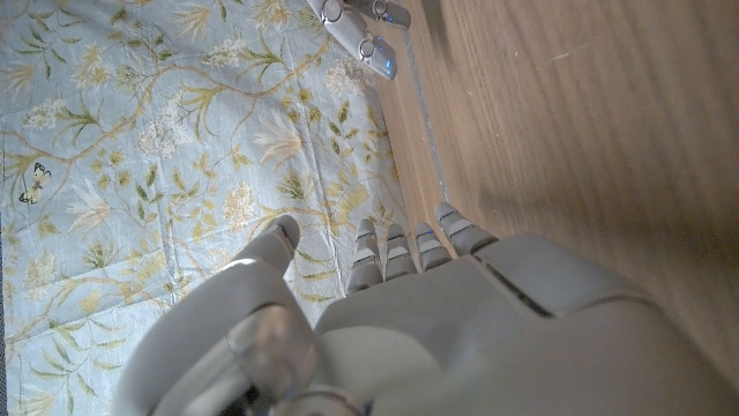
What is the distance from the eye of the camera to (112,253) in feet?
1.73

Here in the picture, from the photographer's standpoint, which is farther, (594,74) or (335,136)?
(335,136)

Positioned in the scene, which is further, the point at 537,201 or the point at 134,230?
the point at 134,230

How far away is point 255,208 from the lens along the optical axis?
20.12 inches

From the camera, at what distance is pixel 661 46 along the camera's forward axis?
0.08 m

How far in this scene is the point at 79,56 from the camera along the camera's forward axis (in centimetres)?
59.9

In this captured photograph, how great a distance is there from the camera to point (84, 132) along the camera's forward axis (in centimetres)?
57.4

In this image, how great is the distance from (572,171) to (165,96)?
0.73m

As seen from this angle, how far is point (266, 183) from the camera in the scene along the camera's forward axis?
1.683 ft

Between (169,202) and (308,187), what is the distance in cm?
30.1

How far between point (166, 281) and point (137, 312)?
7.4 centimetres

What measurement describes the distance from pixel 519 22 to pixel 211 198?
564 millimetres

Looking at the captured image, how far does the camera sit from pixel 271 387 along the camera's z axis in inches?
1.97

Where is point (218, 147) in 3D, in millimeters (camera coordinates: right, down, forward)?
(-305, -129, 539)

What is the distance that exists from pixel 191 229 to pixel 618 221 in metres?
0.62

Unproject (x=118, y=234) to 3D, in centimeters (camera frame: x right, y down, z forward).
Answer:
(-51.1, 3.7, 53.4)

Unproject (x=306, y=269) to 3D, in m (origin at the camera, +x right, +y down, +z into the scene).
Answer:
(-0.108, 0.096, 0.483)

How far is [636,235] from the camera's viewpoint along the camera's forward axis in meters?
0.10

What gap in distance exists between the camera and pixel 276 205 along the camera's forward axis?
0.50 metres

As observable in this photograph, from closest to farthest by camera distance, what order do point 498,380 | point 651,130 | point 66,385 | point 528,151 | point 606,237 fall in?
1. point 498,380
2. point 651,130
3. point 606,237
4. point 528,151
5. point 66,385

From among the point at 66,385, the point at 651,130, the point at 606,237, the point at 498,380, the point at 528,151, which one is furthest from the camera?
the point at 66,385

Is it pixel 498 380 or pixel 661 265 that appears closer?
pixel 498 380

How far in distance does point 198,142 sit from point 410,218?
0.47m
